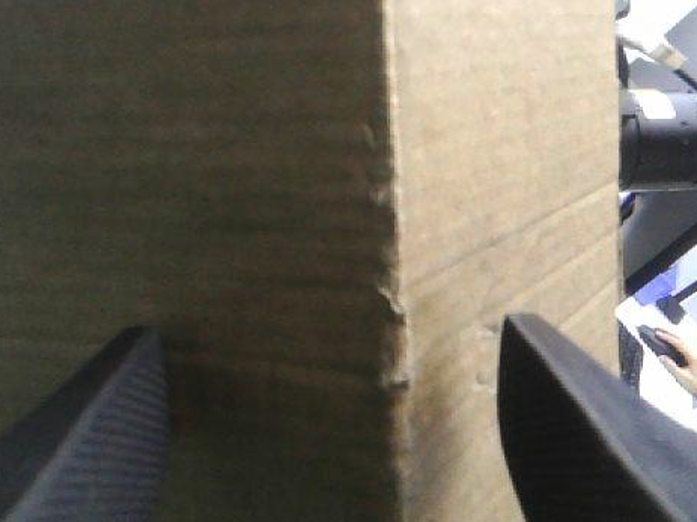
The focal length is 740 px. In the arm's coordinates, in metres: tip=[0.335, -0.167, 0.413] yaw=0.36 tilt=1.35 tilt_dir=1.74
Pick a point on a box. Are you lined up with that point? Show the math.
Box: at (383, 154)
Where the gripper would land, going straight down: (333, 373)
Offset right in the picture ~ -0.021 m (measured parallel to the ground, though from here the point appears right of the landing spot)
Offset up in the picture ~ 0.004 m
Picture right, in the arm's axes = (cos(yaw), sin(yaw)) = (cos(0.36), sin(0.36)) = (0.936, 0.352)
Picture up, in the arm's axes = (-sin(yaw), cos(yaw)) = (-0.352, 0.936)
Move = offset right * picture right + offset up * picture up = -0.021 * (0.936, 0.352) + 0.004 * (-0.352, 0.936) = (-0.021, -0.004) m
Target = tip + move = (0.335, -0.167) + (-0.021, -0.004) = (0.314, -0.171) m
Distance to move = sqrt((-0.021)**2 + (-0.004)**2) = 0.021 m
Lined up (within 0.02 m)? 0.021 >= 0.02, so no
